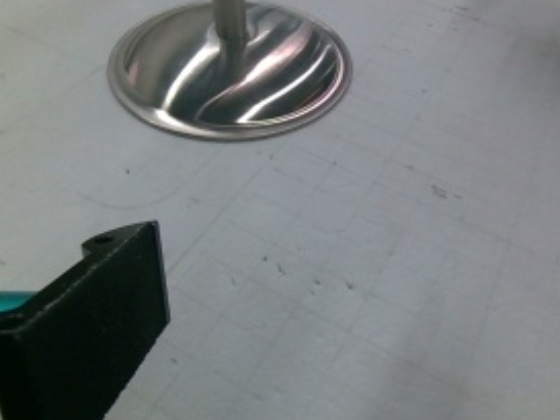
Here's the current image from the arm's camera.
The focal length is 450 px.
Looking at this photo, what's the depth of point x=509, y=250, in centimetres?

20.1 centimetres, roughly.

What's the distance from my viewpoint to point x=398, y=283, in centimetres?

Estimated at 19.1 centimetres.

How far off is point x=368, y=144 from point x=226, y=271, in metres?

Somewhere around 0.108 metres.

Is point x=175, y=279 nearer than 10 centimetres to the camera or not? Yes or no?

No.

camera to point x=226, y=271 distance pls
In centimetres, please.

Approximately 19.6 centimetres.

